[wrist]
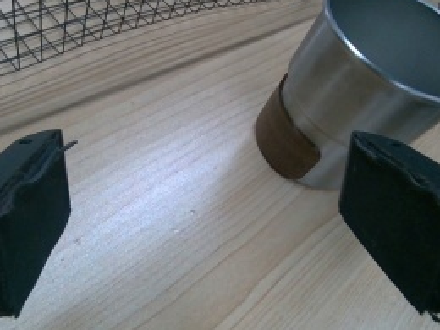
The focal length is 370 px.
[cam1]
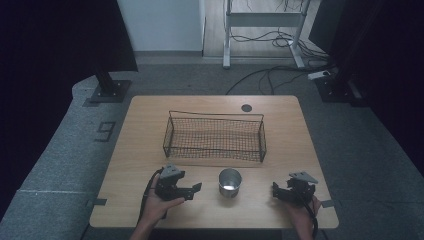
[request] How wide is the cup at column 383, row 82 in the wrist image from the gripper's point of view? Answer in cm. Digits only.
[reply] 6.6
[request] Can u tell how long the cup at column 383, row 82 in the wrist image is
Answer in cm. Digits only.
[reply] 10.4
